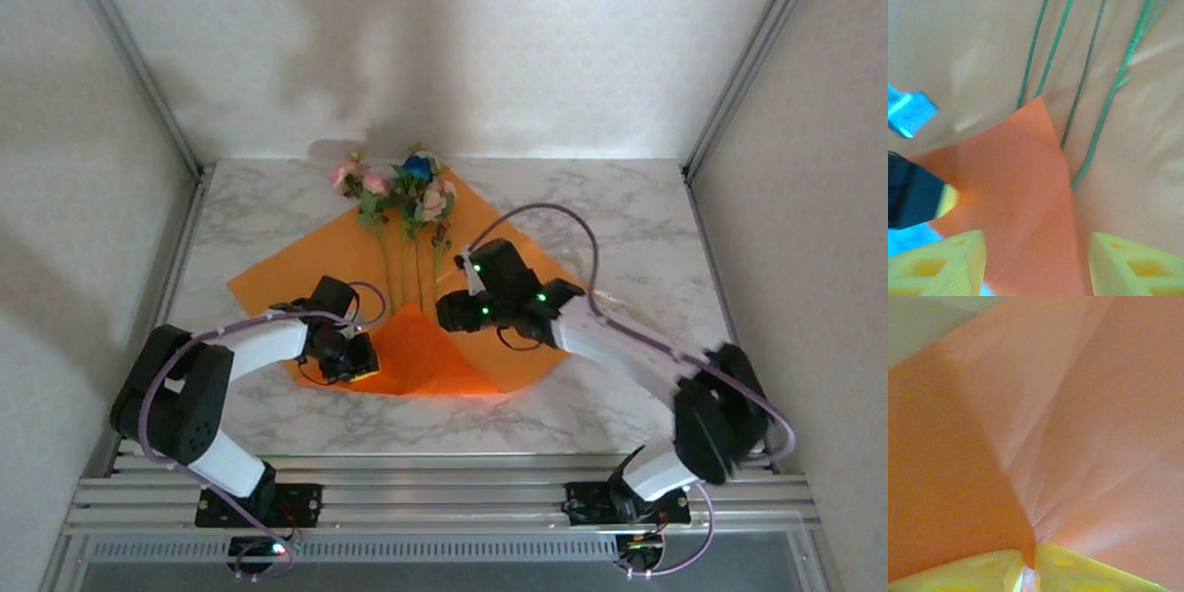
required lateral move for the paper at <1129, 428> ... right
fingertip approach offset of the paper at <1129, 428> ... 0.8cm
